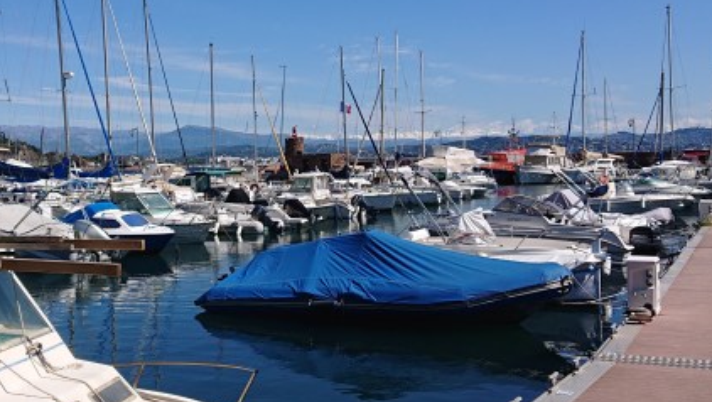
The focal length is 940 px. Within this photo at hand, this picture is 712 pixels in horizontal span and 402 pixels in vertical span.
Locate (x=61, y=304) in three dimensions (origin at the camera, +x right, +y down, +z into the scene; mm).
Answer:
(-8938, 3175, 27850)

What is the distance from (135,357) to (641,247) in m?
24.2

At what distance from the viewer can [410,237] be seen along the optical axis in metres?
31.3

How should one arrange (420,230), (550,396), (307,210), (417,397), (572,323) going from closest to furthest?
(550,396) < (417,397) < (572,323) < (420,230) < (307,210)

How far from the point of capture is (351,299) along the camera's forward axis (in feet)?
74.9

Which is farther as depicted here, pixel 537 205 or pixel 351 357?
pixel 537 205

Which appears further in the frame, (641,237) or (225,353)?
(641,237)

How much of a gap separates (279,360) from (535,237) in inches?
531

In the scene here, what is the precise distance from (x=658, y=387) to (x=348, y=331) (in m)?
9.88

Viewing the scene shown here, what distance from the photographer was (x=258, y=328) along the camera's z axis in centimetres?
2370

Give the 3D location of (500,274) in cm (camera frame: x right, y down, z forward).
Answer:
(331, 171, 2258)

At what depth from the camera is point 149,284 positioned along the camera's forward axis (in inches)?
1264

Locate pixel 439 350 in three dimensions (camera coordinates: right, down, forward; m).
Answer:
(1.80, 3.28, 21.20)

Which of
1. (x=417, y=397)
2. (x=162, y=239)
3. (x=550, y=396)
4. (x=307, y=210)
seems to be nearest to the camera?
(x=550, y=396)

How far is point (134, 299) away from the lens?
2882 centimetres

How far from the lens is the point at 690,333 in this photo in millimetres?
18639

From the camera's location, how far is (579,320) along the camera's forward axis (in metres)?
25.6

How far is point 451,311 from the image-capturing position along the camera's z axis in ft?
72.6

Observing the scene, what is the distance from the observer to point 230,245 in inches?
1757

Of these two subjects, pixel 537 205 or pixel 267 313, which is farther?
pixel 537 205

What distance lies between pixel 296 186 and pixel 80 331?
35.6m

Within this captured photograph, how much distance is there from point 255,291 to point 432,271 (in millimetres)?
4570

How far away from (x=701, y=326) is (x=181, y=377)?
10.2 meters
